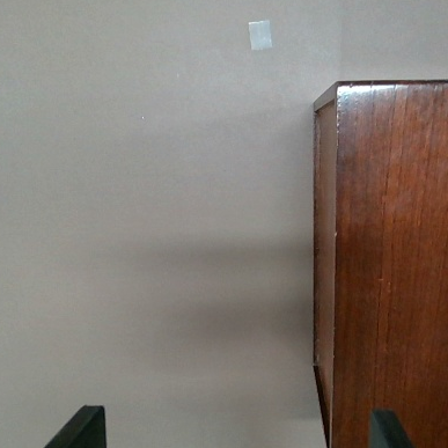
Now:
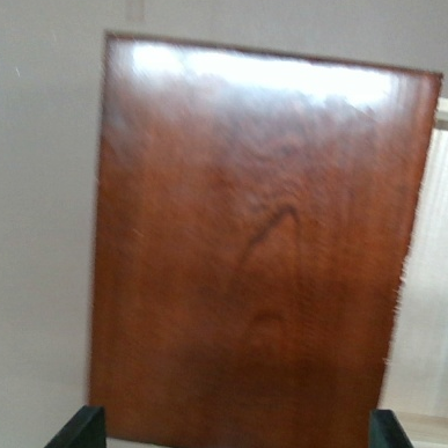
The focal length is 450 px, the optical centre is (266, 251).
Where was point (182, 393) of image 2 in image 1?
[430, 426]
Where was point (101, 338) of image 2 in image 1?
[346, 388]
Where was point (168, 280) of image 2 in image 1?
[413, 321]
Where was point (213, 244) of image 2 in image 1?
out of view
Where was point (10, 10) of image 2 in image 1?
[129, 54]
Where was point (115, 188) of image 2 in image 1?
[355, 239]
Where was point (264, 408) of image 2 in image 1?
out of view
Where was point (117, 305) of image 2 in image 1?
[362, 353]
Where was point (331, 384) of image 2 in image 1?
out of view
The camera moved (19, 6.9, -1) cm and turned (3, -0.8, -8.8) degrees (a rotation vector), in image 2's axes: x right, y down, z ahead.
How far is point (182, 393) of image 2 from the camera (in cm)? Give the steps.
Same point in image 1: (430, 426)
Lens distortion: small
Corrected for the turn = (430, 426) rotated by (-3, 0.8, 8.8) degrees = (410, 479)
Disparity in x = 410 - 182 = 228 px
Pixels from centre = 410 - 266 = 144 px
Depth = (focal length * move right - pixels from centre * move ahead) / disparity = (450 * 19 - 144 * (-1)) / 228 = (8550 - (-144)) / 228 = 8694 / 228 = 38.1 cm
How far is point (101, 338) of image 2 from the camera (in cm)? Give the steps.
Same point in image 1: (346, 388)
Lens distortion: small
Corrected for the turn = (346, 388) rotated by (-3, 0.8, 8.8) degrees = (330, 426)
Disparity in x = 330 - 101 = 229 px
Pixels from centre = 330 - 266 = 64 px
Depth = (focal length * move right - pixels from centre * move ahead) / disparity = (450 * 19 - 64 * (-1)) / 229 = (8550 - (-64)) / 229 = 8614 / 229 = 37.6 cm
